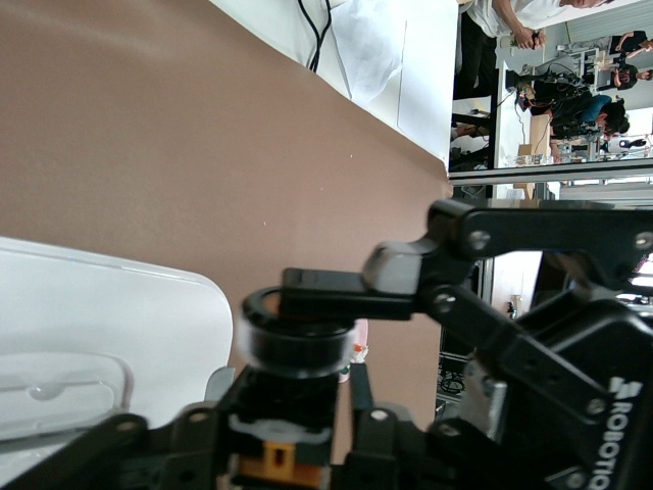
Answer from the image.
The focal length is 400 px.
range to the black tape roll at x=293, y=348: 4.6 in
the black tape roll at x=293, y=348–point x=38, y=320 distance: 9.4 in
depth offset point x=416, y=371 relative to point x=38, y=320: 35.2 in
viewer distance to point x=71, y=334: 11.1 in
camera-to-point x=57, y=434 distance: 10.7 in
